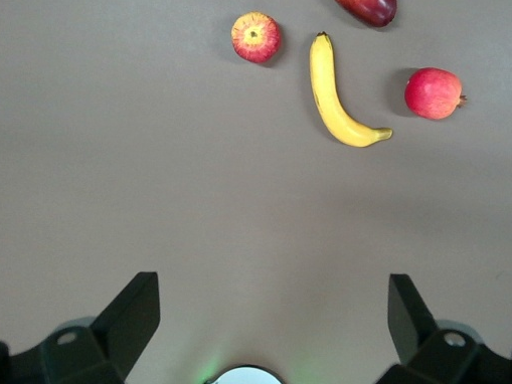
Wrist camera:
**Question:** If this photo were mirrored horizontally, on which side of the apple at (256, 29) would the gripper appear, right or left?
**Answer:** Left

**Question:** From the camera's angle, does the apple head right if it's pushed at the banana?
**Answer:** Yes

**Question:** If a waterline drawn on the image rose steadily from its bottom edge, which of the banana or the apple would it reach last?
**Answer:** The apple

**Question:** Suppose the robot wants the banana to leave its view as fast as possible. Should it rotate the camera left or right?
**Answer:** Left

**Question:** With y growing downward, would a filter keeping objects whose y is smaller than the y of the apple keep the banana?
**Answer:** No

